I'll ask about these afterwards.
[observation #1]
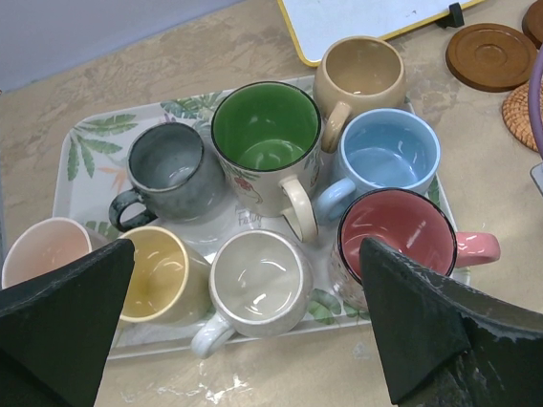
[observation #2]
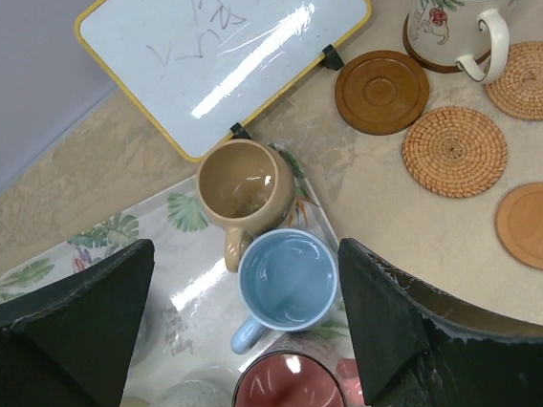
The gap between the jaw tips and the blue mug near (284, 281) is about 0.274 m.
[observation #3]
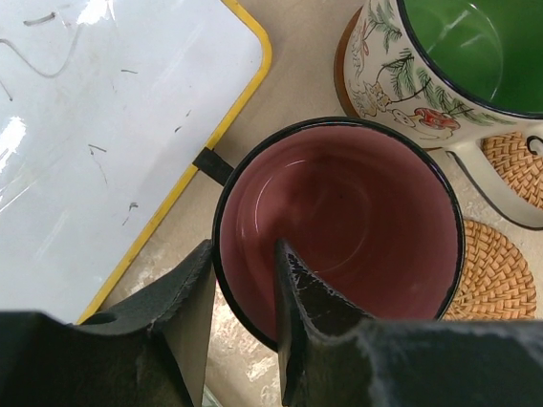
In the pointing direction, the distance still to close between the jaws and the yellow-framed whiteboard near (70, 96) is 0.080 m.
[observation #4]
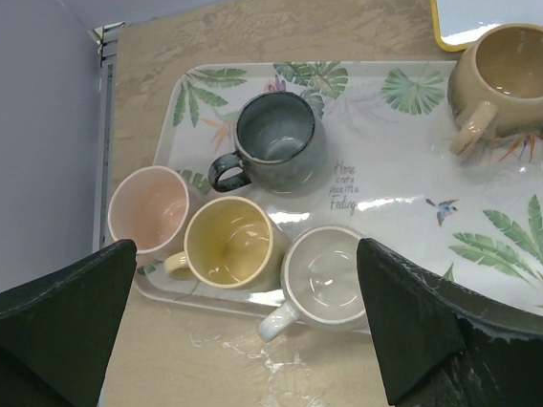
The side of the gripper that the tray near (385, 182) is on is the right.
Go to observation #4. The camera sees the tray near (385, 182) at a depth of 0.405 m.
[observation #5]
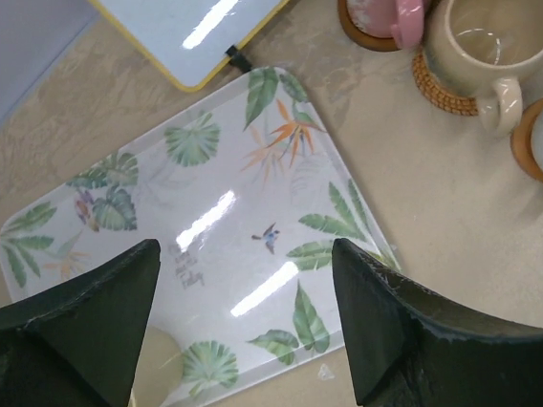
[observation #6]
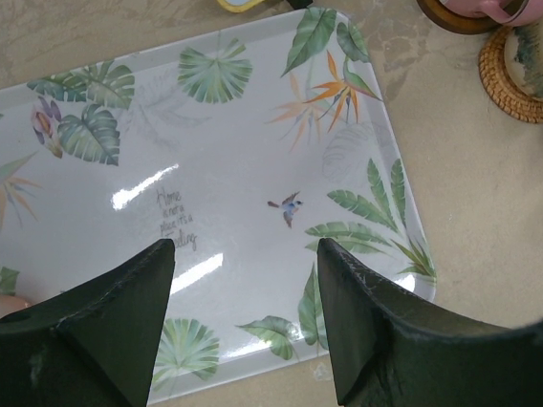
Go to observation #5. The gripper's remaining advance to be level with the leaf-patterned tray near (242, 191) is 0.198 m.
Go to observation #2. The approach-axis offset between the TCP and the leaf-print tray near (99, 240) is 0.192 m.
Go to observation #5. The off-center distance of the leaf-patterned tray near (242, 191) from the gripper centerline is 0.017 m left.
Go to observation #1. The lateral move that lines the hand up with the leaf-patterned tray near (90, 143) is 0.226 m left.
